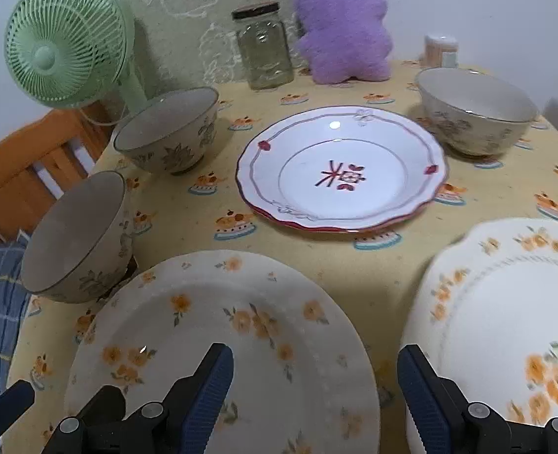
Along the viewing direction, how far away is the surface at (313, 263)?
I'd estimate 0.218 m.
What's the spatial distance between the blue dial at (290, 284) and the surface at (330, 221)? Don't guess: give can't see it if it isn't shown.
can't see it
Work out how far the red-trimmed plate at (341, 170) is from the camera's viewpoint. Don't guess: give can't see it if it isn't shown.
Roughly 0.271 m.
